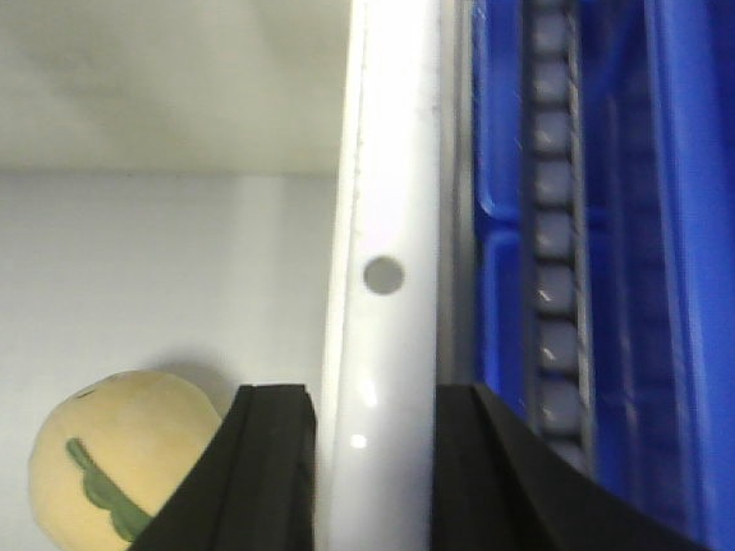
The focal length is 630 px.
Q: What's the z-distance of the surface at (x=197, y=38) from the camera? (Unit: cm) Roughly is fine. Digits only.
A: 23
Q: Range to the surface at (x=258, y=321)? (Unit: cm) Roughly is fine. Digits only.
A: 33
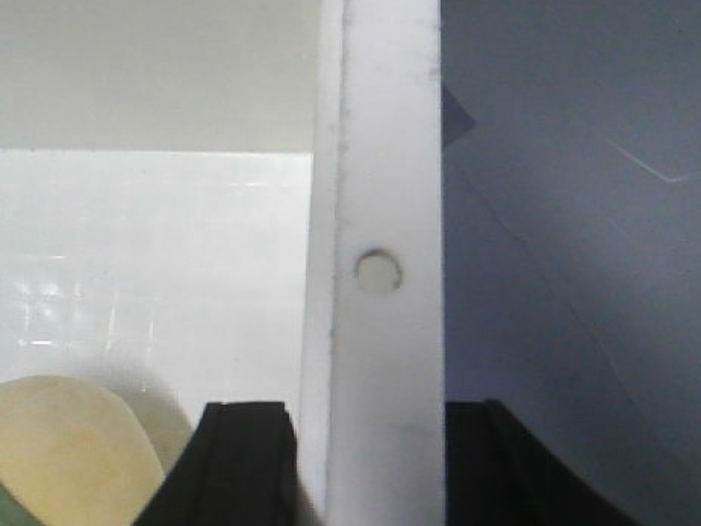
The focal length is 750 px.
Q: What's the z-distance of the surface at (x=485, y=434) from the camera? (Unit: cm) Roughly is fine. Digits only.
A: 10
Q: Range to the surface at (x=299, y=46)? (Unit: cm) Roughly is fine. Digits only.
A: 25
